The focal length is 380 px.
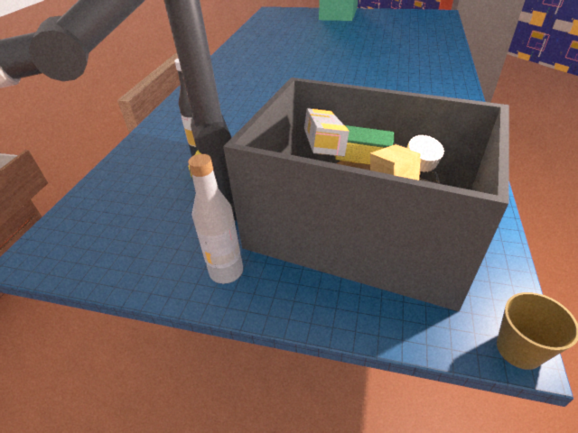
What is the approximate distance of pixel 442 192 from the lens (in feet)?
1.522

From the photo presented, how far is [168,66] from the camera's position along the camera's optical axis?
2.400 meters

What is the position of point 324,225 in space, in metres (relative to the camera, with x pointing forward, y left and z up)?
(0.581, -0.054, -0.013)

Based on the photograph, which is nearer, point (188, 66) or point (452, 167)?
point (188, 66)

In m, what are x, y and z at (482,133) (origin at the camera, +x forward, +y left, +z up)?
(0.647, -0.329, 0.142)

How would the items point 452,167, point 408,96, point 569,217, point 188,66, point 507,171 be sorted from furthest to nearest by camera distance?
point 569,217
point 452,167
point 408,96
point 188,66
point 507,171

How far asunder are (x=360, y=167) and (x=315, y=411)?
78.4cm

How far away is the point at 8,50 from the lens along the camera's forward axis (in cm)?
46.9

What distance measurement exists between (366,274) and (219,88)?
2.856ft

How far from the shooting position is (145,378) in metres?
1.184

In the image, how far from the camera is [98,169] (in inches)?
36.24

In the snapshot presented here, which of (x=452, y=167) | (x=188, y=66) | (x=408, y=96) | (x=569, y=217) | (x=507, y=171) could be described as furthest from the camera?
(x=569, y=217)

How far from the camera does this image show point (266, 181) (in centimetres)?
57.0

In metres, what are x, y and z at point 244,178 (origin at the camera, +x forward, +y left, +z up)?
(0.584, 0.069, 0.059)

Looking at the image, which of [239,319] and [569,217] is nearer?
[239,319]

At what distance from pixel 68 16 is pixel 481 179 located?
0.632 meters

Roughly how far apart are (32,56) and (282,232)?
410mm

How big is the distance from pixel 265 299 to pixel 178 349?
77.1cm

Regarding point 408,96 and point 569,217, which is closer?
point 408,96

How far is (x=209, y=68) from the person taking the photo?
57.8cm

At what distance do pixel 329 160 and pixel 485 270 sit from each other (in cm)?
36.4

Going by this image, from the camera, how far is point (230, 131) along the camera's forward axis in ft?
3.371

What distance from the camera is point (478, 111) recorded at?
2.057 ft
